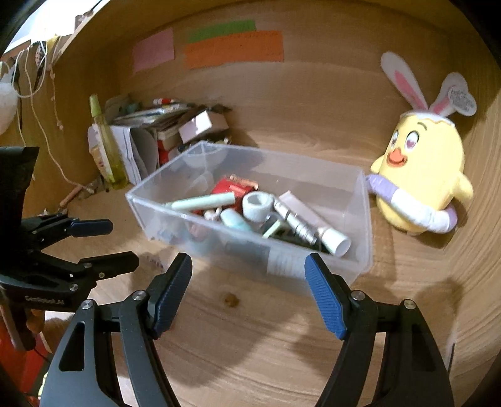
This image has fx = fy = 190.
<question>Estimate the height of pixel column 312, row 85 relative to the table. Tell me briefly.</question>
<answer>Its height is 168 millimetres.</answer>
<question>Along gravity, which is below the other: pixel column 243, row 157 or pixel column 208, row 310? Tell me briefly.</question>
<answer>Pixel column 208, row 310 is lower.</answer>
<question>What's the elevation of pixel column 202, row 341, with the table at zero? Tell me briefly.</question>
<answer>It's 0 millimetres up.</answer>
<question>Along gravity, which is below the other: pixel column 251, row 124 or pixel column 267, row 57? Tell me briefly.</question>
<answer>It's pixel column 251, row 124.</answer>
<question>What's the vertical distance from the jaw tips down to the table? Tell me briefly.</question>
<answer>I'd estimate 74 millimetres.</answer>
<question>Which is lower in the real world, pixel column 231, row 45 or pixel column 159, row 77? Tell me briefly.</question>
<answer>It's pixel column 159, row 77.</answer>
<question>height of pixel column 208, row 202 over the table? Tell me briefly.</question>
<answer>Its height is 37 millimetres.</answer>
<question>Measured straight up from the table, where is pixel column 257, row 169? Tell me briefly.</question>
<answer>It's 44 millimetres up.</answer>
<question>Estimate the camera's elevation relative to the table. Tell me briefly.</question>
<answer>The camera is at 184 millimetres.</answer>
